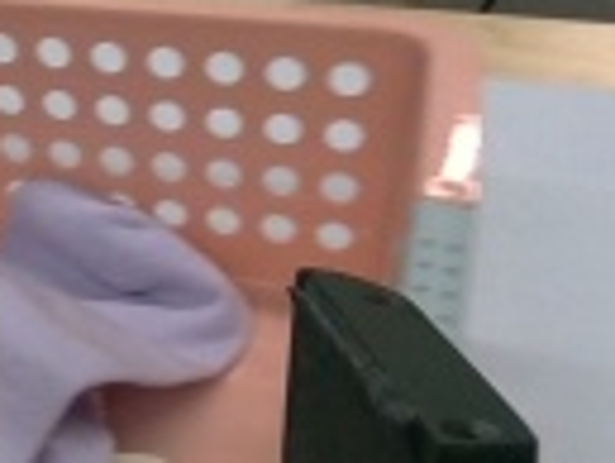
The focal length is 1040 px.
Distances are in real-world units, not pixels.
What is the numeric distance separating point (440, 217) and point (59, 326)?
0.296 ft

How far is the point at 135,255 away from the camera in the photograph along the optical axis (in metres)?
0.276

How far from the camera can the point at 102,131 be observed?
0.274m

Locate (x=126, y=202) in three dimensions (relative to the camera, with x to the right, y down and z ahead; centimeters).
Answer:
(-5.0, -0.8, 28.5)

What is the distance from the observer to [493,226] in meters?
0.322

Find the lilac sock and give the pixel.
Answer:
(102, 307)

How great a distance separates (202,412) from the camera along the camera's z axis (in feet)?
0.855

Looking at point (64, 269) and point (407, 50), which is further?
point (64, 269)

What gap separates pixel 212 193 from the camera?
27.9cm

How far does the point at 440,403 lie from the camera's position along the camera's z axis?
0.081 m

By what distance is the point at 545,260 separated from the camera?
0.312m

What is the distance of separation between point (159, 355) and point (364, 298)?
165 mm

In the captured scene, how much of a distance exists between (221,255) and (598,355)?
99mm

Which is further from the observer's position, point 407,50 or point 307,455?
point 407,50

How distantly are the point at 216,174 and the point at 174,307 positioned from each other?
0.122 feet

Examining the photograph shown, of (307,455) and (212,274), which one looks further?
(212,274)

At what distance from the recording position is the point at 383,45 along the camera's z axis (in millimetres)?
247

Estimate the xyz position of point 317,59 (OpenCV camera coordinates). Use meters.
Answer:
(0.001, -0.040, 0.253)
